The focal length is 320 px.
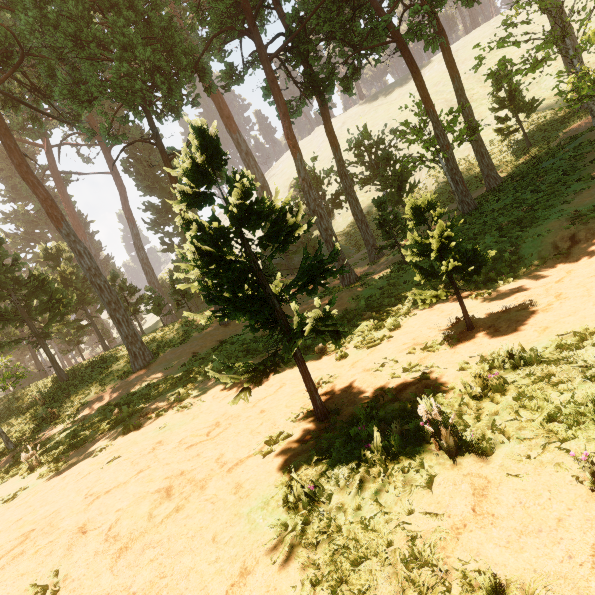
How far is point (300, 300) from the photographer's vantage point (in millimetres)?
19862

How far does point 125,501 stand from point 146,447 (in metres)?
2.56

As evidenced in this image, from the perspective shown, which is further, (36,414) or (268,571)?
(36,414)

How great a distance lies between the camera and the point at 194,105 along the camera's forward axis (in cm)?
2077

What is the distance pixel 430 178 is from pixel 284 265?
18.3m

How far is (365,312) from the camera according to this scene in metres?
13.4

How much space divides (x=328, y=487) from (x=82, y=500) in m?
5.63

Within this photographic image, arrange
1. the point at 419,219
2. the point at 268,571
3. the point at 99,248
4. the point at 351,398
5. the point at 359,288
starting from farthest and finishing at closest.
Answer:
the point at 99,248 > the point at 359,288 > the point at 419,219 > the point at 351,398 > the point at 268,571

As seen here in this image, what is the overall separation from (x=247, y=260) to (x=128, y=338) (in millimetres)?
15402

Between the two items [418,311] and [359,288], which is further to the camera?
[359,288]

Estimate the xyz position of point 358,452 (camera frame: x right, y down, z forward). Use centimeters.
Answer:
(98, 251, 512)

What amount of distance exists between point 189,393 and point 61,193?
131ft

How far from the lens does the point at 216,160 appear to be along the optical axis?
20.3ft

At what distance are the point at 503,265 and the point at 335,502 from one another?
1112cm

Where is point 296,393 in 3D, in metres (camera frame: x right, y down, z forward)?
(-0.03, 2.66, 8.78)

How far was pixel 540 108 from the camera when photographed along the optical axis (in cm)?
3037

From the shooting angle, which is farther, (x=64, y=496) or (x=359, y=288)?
(x=359, y=288)

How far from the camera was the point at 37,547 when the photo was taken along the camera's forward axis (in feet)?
18.3

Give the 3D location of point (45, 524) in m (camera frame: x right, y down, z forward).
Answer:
(-5.06, 4.57, 6.29)

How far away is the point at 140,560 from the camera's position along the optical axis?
15.2 ft

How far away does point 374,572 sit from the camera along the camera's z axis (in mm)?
3241

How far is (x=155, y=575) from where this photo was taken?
4.30 metres

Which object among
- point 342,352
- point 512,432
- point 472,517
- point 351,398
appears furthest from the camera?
point 342,352
